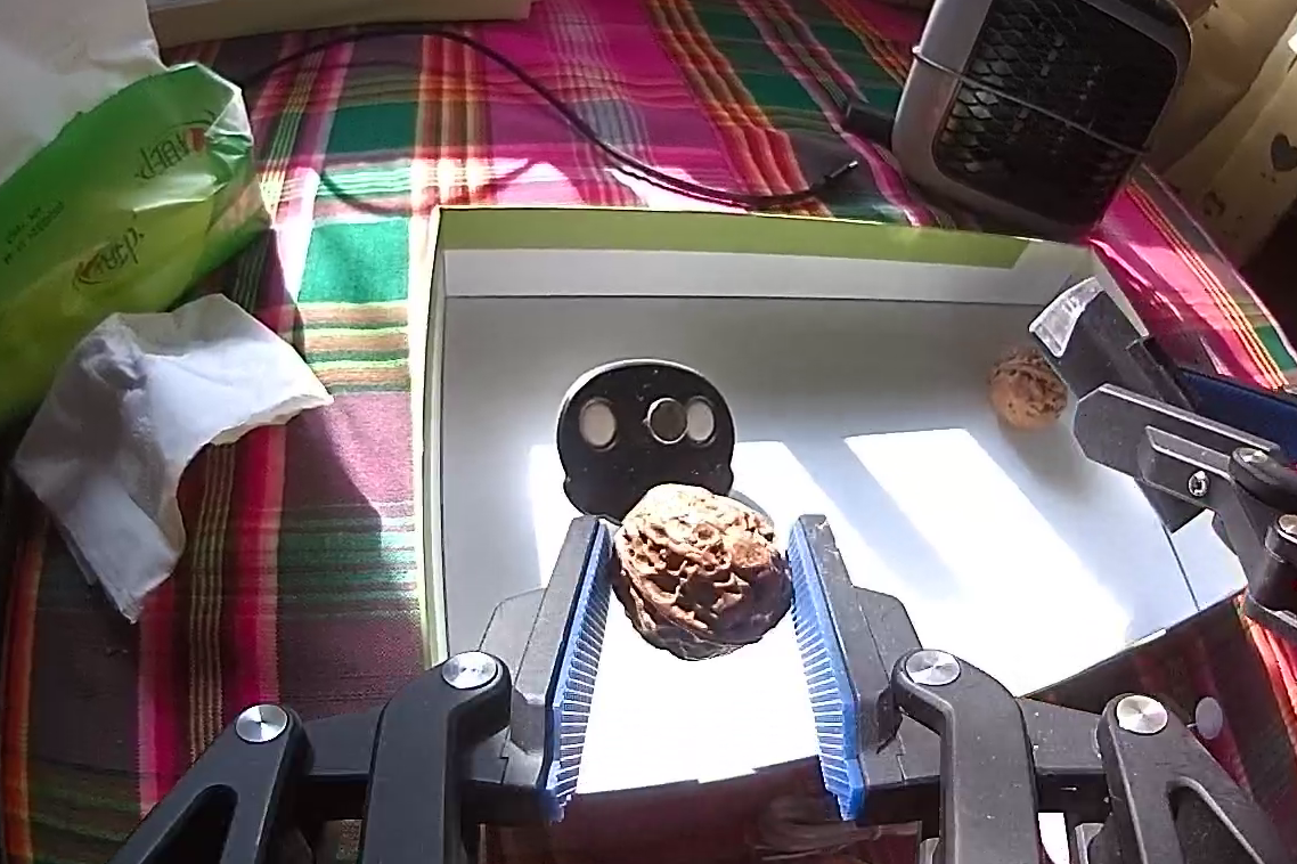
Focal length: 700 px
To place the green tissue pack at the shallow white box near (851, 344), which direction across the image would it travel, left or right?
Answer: right
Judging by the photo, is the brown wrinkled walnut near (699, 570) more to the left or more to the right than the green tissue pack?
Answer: right
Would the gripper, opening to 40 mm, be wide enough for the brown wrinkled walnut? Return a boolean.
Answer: true
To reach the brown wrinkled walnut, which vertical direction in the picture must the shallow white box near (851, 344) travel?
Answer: down
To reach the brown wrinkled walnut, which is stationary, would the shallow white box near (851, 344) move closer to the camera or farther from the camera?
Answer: closer
